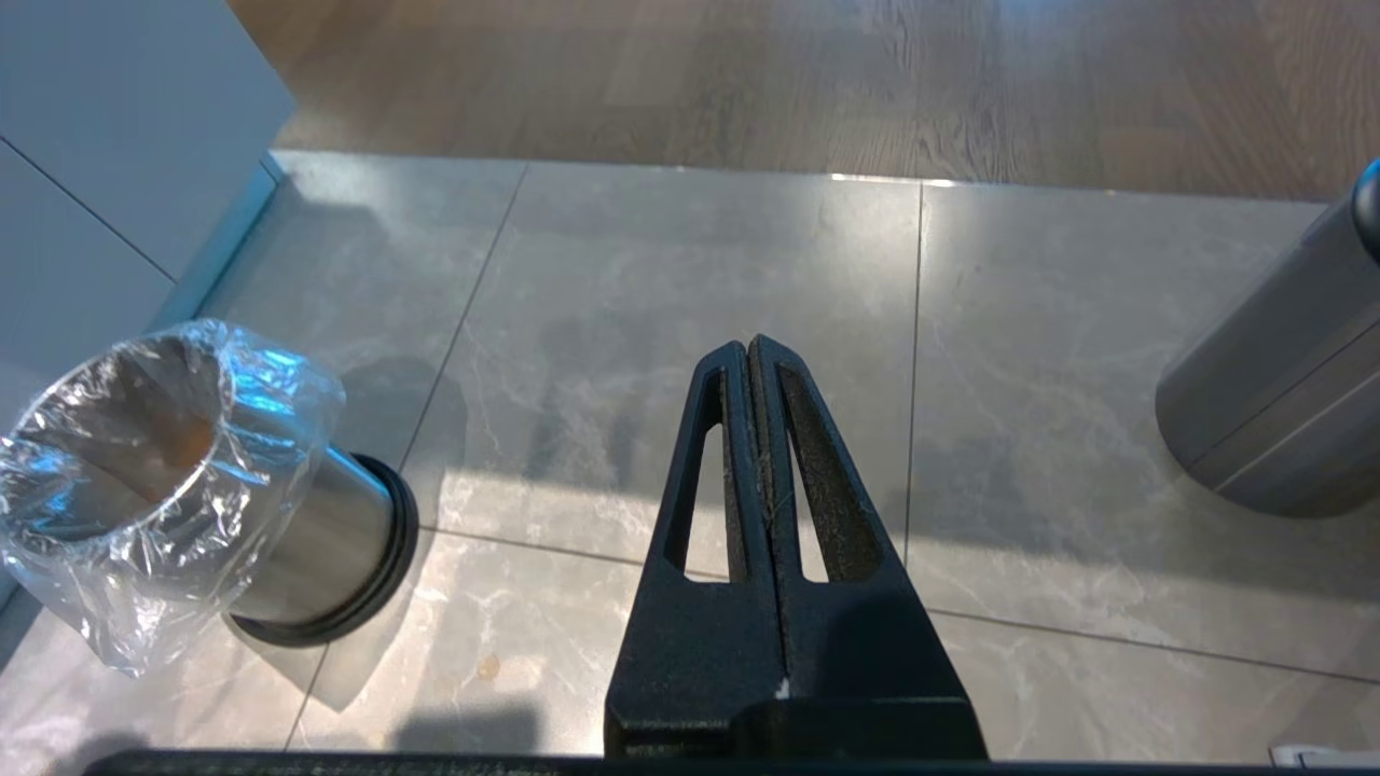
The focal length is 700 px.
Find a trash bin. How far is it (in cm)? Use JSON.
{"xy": [189, 510], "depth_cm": 50.9}
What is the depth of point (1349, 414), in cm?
56.9
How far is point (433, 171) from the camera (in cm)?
107.0
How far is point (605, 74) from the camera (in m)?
1.148
